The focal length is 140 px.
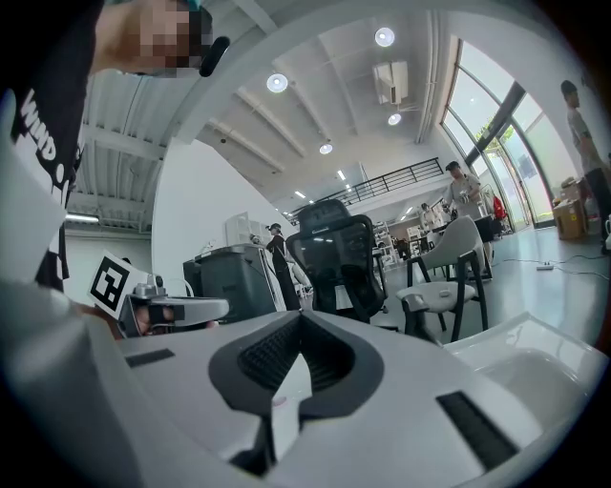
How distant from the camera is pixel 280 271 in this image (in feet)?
7.22

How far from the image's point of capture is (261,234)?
2.96 m

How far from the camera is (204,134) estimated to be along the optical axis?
3.70 metres

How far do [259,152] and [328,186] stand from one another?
133.77 inches

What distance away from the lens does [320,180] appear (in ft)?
20.72

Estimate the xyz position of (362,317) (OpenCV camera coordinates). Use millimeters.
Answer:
(346, 462, 768)

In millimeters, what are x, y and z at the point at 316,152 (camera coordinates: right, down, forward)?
(520, -3826, 5613)

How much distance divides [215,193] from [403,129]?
22.223 ft

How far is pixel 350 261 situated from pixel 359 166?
20.090 ft

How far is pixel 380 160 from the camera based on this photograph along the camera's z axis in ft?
16.38

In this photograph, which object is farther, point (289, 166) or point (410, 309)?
point (289, 166)

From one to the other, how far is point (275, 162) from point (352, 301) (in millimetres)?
6636

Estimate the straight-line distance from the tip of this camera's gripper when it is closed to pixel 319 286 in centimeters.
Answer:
89.2

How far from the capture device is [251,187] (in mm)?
3452

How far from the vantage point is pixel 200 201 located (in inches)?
80.31

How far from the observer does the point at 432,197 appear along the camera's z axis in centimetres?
427.6

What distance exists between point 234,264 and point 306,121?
596.7cm

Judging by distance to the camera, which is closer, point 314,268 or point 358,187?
point 314,268

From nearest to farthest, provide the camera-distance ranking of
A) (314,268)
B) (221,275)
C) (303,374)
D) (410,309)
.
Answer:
(410,309)
(303,374)
(314,268)
(221,275)

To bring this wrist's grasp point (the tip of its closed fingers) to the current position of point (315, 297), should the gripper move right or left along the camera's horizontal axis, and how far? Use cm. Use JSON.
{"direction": "right", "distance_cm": 8.5}

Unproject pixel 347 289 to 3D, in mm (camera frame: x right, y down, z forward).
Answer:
(257, 286, 806)

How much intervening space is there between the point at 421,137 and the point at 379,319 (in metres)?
6.47

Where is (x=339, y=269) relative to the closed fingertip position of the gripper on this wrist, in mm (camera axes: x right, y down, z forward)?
(223, 123, 760)

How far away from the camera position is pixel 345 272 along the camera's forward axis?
33.69 inches

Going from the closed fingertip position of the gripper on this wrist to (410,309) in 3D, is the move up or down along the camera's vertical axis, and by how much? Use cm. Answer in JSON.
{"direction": "down", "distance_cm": 5.3}

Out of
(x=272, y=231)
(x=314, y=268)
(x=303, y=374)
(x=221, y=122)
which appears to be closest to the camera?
(x=303, y=374)

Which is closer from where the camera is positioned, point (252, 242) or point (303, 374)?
point (303, 374)
